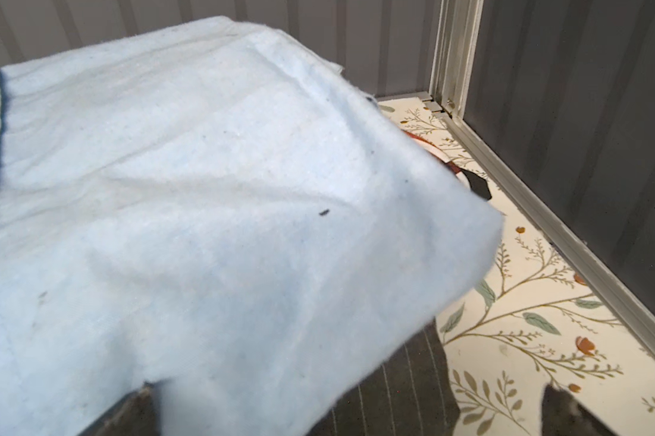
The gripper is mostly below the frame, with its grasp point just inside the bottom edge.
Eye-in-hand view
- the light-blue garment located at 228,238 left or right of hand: left
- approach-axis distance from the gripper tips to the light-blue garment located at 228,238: 3 centimeters
